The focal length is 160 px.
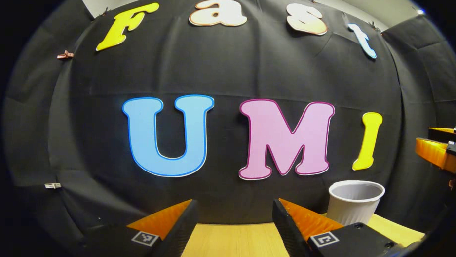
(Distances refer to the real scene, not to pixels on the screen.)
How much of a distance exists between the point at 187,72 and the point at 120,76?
286 mm

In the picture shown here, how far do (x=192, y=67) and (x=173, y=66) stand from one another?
0.231 ft

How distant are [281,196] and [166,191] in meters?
0.42

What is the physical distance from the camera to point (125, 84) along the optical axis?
0.48 meters

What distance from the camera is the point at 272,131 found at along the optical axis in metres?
0.47

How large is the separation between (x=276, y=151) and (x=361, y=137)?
406mm

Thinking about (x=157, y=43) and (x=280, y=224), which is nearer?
(x=280, y=224)

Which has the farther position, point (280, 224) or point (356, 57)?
point (356, 57)

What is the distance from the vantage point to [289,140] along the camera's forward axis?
0.47 meters

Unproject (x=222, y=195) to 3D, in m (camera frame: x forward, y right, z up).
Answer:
(0.508, -0.022, -0.266)

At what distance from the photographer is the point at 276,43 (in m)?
0.48

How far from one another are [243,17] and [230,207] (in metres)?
0.85

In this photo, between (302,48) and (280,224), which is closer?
(280,224)

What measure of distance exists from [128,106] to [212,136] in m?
0.32

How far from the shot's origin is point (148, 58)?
19.01 inches

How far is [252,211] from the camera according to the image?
532 mm

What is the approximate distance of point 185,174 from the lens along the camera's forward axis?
19.04 inches

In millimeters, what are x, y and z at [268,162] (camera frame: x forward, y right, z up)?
(486, 131, -126)

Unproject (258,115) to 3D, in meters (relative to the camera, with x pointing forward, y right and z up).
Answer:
(0.468, 0.091, 0.045)

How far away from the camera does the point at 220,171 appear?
19.26 inches

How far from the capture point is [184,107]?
0.47 m
